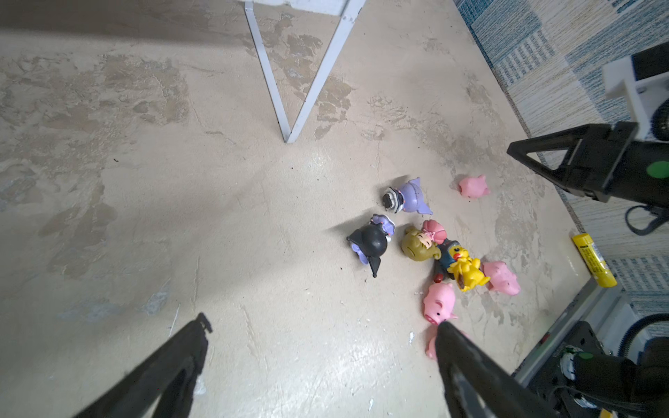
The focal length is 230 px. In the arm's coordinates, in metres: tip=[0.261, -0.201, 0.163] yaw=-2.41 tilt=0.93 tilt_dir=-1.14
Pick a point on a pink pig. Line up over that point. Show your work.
Pink pig: at (502, 282)
Going straight down, the gripper lands at: (260, 321)
Offset right in the picture ≈ 0.327 m
Offset up in the picture ≈ 0.040 m
Picture right, in the arm's axes = (cos(yaw), sin(yaw)) = (cos(-2.41), sin(-2.41)) = (-0.744, -0.668)
Picture up, in the arm's axes = (-sin(yaw), cos(yaw)) = (0.668, -0.744)
Move = offset right * picture right + offset up * picture up = 0.327 * (-0.744, -0.668) + 0.040 * (0.668, -0.744) = (-0.217, -0.248) m
New position = tip + move = (0.261, -0.201) + (-0.217, -0.248) = (0.044, -0.449) m
Distance to move = sqrt((-0.217)^2 + (-0.248)^2) = 0.330 m
Lined up to begin with (within 0.02 m)? 0.330 >= 0.02, so no
